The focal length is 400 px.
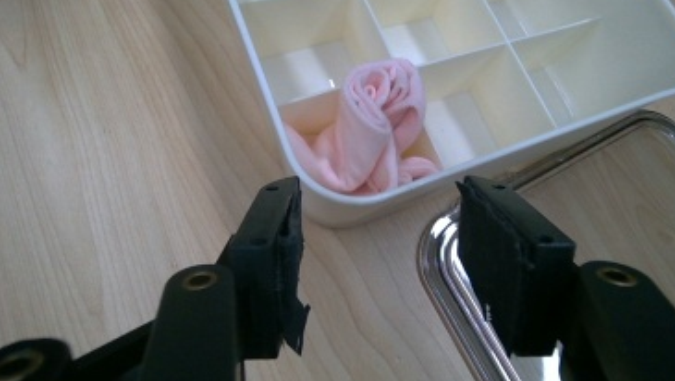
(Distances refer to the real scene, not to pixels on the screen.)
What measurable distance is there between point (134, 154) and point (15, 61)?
8.5 centimetres

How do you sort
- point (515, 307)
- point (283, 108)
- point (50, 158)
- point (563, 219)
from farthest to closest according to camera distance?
point (563, 219)
point (50, 158)
point (283, 108)
point (515, 307)

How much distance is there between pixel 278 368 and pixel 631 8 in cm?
25.5

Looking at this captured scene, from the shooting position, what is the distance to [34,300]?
19.0cm

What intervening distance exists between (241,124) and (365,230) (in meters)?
0.090

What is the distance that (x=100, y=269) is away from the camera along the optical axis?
0.646 feet

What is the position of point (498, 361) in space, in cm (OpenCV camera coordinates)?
(8.3, 8.8, 20.6)

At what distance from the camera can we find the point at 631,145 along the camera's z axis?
0.252 metres

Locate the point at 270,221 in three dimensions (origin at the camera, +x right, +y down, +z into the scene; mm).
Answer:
(-13, 6, 81)

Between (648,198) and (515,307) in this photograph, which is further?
(648,198)

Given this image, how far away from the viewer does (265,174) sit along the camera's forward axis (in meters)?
0.220

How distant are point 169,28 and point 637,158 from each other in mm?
301

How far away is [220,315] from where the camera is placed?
6.0cm

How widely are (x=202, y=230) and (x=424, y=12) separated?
18.8 centimetres

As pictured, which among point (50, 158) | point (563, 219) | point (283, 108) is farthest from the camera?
point (563, 219)

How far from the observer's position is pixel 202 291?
0.066 m

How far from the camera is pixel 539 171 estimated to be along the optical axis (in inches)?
9.32

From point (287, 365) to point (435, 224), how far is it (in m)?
0.105

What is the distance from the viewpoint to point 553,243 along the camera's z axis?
68 mm

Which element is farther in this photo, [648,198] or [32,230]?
[648,198]

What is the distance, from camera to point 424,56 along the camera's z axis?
251 millimetres

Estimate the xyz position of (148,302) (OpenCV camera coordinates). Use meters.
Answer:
(-0.090, 0.053, 0.195)

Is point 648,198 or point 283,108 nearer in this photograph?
point 283,108
